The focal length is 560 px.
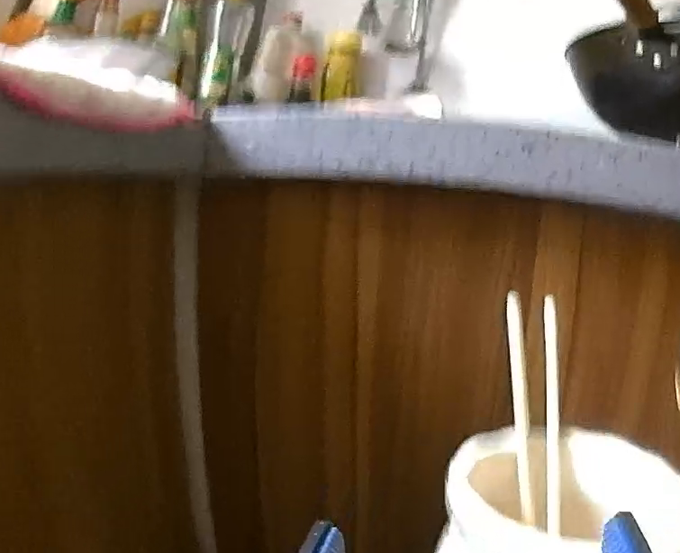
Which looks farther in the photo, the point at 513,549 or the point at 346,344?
the point at 346,344

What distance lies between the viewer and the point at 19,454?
0.251 metres

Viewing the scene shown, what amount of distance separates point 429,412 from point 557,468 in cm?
21.1

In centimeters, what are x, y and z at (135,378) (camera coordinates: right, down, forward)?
(-14.6, 6.4, 36.8)

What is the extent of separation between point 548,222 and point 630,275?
6.6 cm

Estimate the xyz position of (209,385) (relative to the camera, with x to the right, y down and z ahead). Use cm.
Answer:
(-10.7, 8.2, 43.2)

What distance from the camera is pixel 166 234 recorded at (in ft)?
1.303

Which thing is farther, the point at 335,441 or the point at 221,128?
the point at 335,441

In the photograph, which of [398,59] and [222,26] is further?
[398,59]

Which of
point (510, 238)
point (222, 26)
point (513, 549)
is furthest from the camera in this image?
point (222, 26)

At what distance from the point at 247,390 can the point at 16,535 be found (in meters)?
0.218

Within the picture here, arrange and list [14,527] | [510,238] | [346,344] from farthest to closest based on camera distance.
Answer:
[346,344] > [510,238] > [14,527]

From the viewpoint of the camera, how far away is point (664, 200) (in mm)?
301

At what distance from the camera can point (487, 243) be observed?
36.2 centimetres

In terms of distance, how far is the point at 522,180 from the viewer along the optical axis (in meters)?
0.324

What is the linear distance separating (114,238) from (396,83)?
685 mm

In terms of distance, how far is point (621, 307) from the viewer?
342 millimetres

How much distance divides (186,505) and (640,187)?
0.422 metres

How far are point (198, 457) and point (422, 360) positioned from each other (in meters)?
0.209

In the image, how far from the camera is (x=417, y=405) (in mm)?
389

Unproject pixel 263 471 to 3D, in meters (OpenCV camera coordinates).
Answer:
(-0.067, 0.154, 0.430)

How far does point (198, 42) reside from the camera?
26.70 inches

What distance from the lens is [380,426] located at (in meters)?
0.399
